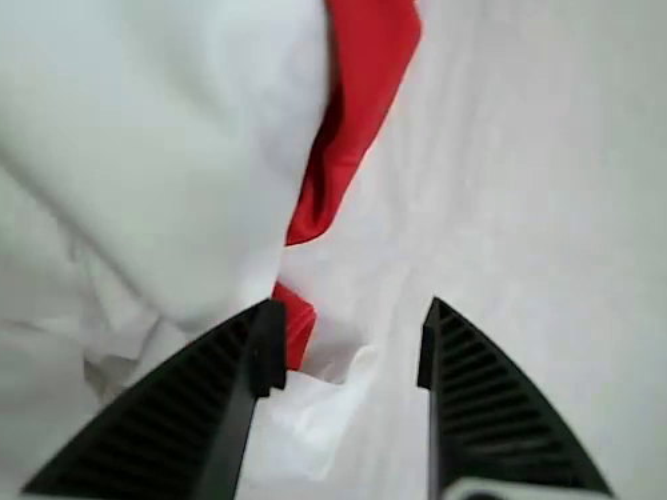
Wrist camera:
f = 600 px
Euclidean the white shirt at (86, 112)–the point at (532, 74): 4.5 inches
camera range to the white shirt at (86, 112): 4.1 inches
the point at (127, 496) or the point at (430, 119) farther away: The point at (430, 119)
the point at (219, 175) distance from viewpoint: 4.7 inches
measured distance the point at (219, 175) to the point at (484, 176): 3.3 inches
